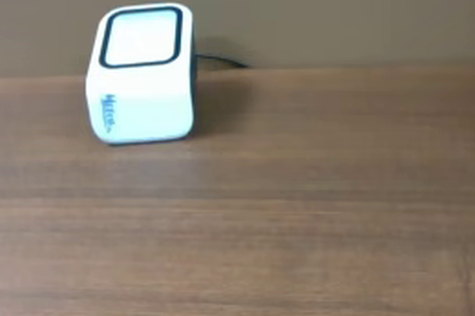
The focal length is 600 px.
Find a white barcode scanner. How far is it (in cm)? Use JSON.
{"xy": [141, 73], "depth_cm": 50.4}
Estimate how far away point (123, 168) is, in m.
0.483
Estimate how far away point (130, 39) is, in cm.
54.2
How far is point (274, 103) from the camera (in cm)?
56.7
